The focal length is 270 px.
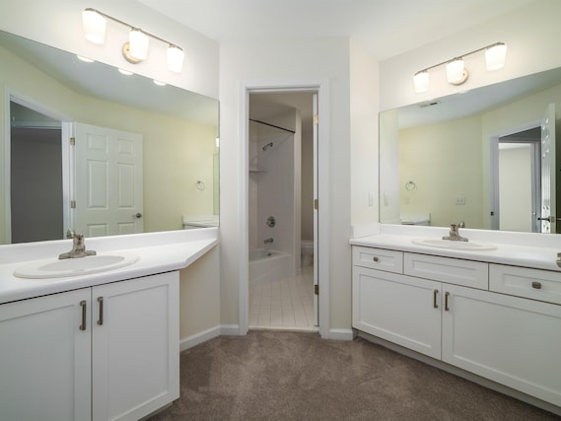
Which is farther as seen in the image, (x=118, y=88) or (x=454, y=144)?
(x=454, y=144)

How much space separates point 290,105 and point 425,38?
192 centimetres

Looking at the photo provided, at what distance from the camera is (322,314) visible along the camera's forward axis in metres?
2.12

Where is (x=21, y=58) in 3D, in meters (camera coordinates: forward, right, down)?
(1.33, -1.31, -0.77)

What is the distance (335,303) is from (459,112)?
5.74ft

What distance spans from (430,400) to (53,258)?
7.05ft

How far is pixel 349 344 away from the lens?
202cm

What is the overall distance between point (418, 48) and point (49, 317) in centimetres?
291

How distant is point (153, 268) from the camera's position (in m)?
1.23

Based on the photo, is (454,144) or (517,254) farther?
(454,144)

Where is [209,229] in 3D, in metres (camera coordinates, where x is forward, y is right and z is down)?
(2.11, -0.56, 0.15)

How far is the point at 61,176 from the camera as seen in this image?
4.85ft

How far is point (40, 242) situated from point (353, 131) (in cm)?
215

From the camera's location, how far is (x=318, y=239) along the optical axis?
84.9 inches

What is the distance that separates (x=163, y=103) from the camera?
190 centimetres

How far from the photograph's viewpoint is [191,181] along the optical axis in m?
2.06

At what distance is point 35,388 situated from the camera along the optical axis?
37.6 inches

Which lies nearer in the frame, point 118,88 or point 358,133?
point 118,88

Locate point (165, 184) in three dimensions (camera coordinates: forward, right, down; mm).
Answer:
(1944, -846, -188)

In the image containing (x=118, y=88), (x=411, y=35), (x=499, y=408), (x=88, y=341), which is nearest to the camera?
(x=88, y=341)

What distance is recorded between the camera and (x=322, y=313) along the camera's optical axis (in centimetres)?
212

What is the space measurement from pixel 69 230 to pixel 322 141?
5.79 ft

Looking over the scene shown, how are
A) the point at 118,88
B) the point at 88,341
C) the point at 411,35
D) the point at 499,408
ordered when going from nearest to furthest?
the point at 88,341 → the point at 499,408 → the point at 118,88 → the point at 411,35
